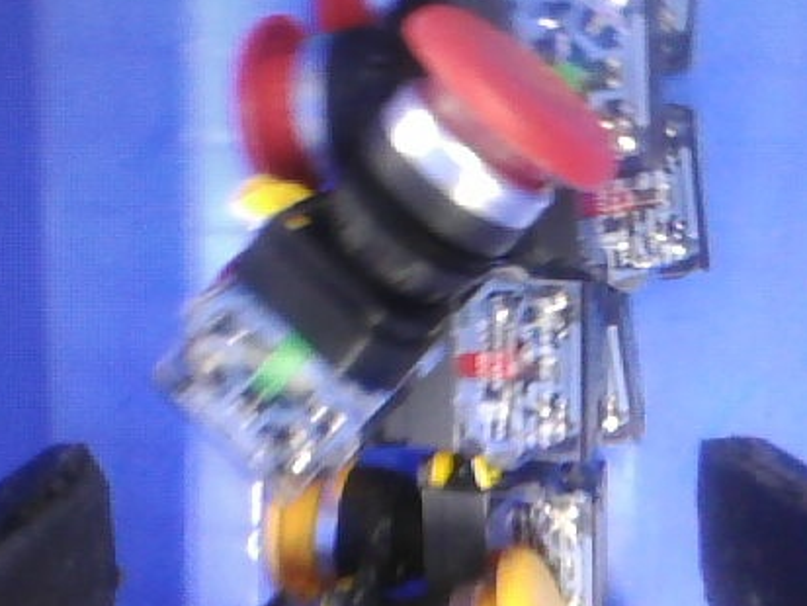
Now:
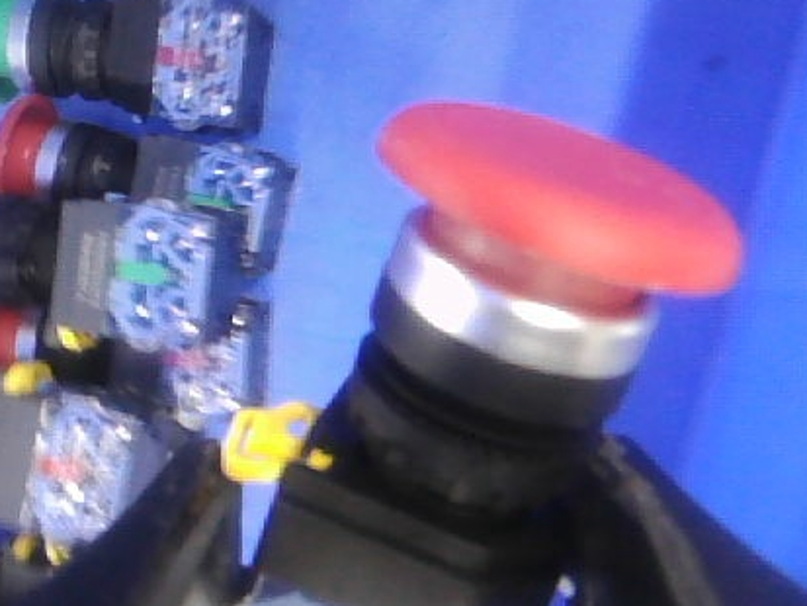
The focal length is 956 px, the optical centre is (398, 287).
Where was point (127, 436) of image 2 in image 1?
[563, 304]
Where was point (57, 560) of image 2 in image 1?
[487, 481]
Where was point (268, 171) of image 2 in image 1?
out of view
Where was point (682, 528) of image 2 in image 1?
on the gripper
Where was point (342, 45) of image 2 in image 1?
out of view
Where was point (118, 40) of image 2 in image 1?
out of view
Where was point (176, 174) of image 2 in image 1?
out of view
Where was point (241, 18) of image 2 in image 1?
out of view
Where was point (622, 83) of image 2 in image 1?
out of view
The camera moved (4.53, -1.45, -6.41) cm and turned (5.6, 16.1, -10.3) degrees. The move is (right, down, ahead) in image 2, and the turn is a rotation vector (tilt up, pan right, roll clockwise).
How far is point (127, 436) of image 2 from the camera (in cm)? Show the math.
In image 1: (563, 304)
Lens distortion: small
With the camera's turn undone = (563, 304) rotated by (-5.6, -16.1, 10.3) degrees = (280, 403)
Parallax in x = 280 - 127 = 153 px
Pixels from centre = 280 - 398 = -118 px
Depth = (focal length * move right - pixels from centre * move ahead) / parallax = (956 * 4.53 - (-118) * (-6.41)) / 153 = (4330.68 - 756.38) / 153 = 3574.3 / 153 = 23.4 cm
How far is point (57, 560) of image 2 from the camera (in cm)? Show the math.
In image 1: (487, 481)
Lens distortion: small
With the camera's turn undone = (487, 481) rotated by (-5.6, -16.1, 10.3) degrees = (169, 574)
Parallax in x = 169 - 57 = 112 px
Pixels from centre = 169 - 398 = -229 px
Depth = (focal length * move right - pixels from centre * move ahead) / parallax = (956 * 4.53 - (-229) * (-6.41)) / 112 = (4330.68 - 1467.89) / 112 = 2862.79 / 112 = 25.6 cm
